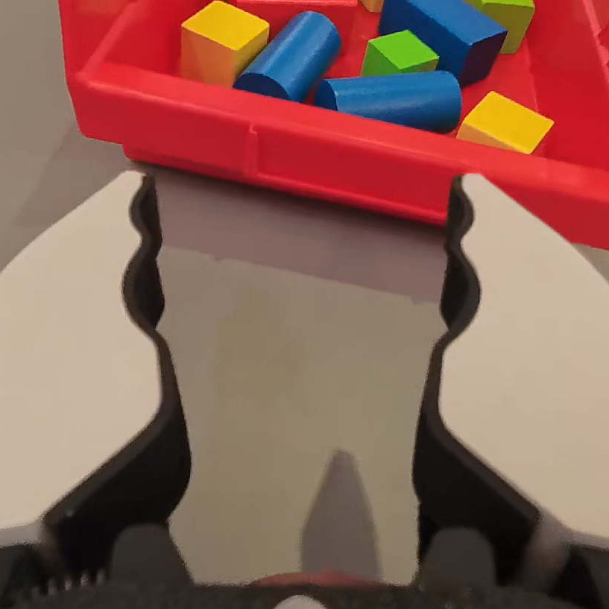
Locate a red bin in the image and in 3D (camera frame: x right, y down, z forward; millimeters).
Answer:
[367, 173], at (22, -47, 204)

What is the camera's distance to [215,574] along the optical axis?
171mm

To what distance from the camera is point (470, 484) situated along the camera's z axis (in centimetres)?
7.1

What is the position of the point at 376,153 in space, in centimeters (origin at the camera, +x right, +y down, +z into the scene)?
(2.4, -5.2, 19.6)

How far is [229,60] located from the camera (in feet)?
0.818

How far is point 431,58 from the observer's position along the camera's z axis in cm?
27.0

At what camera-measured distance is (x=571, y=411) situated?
7.6cm

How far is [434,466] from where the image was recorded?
7.6 cm

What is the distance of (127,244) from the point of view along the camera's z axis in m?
0.101

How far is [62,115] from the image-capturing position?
255 mm
